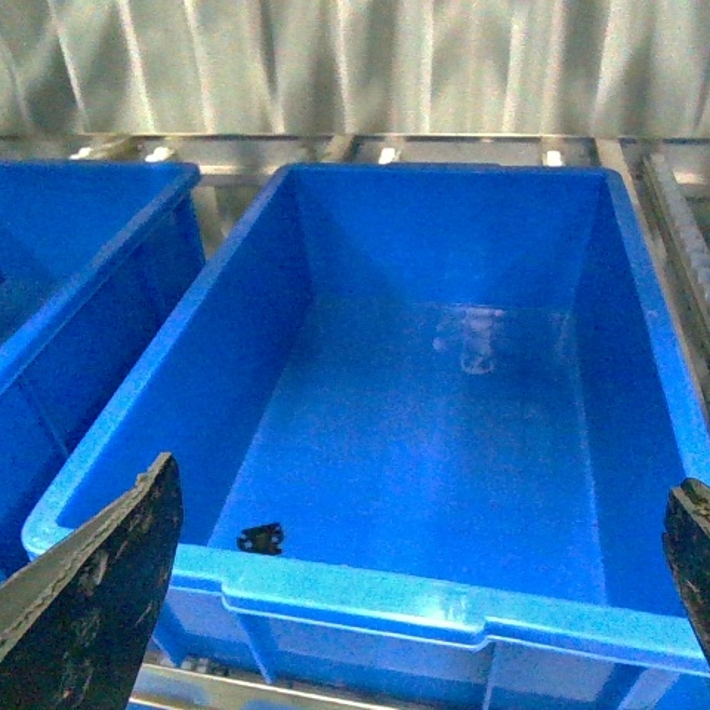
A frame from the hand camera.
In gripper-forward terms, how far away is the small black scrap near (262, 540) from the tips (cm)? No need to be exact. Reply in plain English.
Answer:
Depth-wise, along the approach, the small black scrap near (262, 540) lies in front of the fingers by 27 cm.
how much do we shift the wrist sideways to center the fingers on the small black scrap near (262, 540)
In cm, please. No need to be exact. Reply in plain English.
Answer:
Laterally, the small black scrap near (262, 540) lies away from the gripper tips by 10 cm left.
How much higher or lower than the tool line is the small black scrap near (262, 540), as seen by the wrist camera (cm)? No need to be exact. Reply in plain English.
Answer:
The TCP, moving up or down in the tool frame to center on the small black scrap near (262, 540), needs to go 30 cm down.
